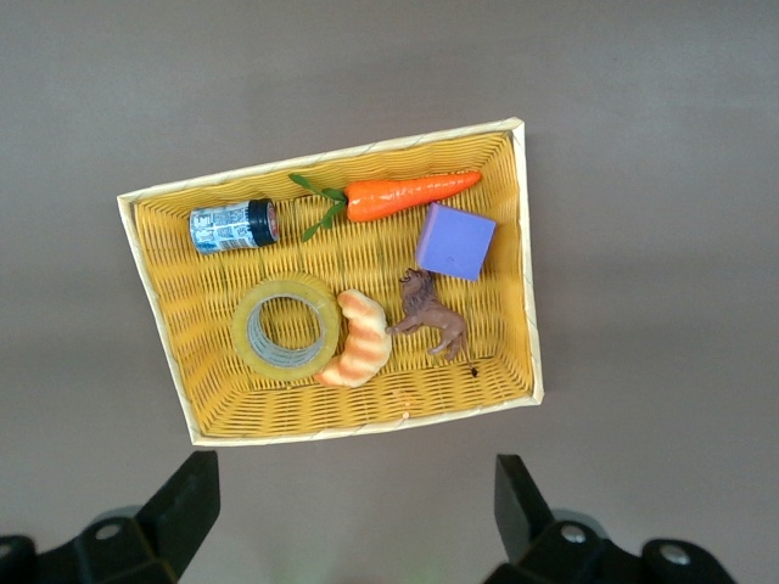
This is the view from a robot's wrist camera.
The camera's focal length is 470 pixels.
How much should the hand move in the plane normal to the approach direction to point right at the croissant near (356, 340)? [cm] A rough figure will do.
Left by 3cm / down by 3cm.
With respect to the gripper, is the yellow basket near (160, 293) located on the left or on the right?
Left.
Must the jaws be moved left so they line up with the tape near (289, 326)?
Yes.
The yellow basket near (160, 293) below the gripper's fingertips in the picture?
No.
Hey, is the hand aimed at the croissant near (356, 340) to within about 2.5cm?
No.
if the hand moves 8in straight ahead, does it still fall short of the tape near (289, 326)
Yes.
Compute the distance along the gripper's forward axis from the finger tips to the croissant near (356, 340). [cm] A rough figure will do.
Around 35cm.
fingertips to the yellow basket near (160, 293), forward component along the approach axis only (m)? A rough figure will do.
Around 0.33m.
